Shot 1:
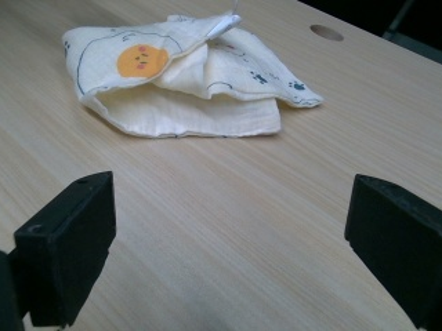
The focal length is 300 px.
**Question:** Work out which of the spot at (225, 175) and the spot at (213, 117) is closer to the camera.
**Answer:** the spot at (225, 175)

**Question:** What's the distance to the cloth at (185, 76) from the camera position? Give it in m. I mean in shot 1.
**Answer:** 0.207 meters

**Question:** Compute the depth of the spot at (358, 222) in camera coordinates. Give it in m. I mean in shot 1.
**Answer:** 0.095 meters

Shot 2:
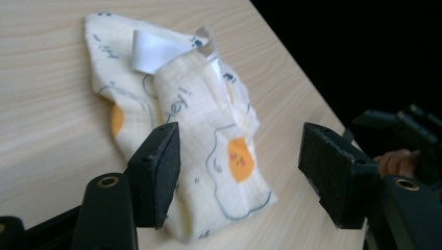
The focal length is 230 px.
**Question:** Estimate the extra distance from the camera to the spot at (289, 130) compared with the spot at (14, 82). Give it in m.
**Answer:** 0.161 meters

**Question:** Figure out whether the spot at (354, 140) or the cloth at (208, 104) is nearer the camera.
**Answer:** the cloth at (208, 104)

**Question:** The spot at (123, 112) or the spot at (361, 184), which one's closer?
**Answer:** the spot at (361, 184)

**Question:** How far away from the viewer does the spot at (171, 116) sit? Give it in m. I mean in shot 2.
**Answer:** 0.167 meters

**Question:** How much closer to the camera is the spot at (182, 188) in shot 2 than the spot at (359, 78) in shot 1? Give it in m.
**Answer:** 0.198 meters

